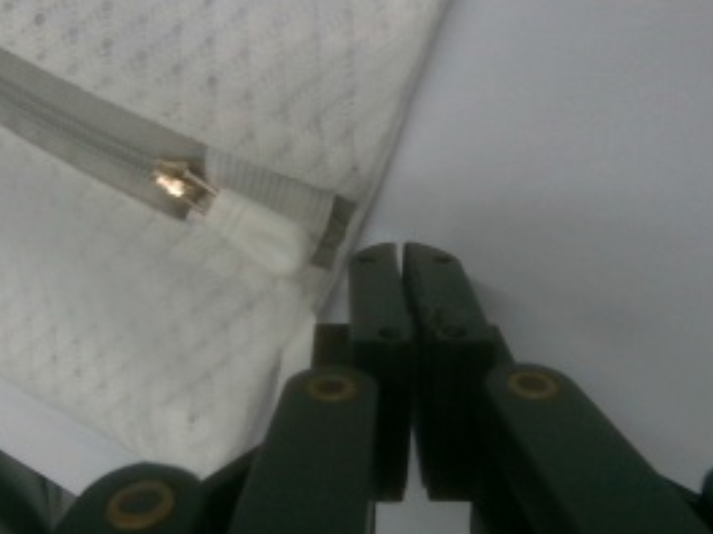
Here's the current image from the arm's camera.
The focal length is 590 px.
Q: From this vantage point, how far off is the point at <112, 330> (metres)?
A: 0.135 metres
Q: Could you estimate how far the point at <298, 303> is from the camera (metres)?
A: 0.126 metres
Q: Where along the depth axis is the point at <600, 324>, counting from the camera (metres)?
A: 0.121 metres
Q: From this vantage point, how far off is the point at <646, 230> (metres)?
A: 0.115 metres
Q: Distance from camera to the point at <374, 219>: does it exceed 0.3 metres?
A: Nope
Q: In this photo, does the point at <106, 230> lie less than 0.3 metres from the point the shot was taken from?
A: Yep
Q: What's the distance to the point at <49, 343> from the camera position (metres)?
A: 0.140 metres
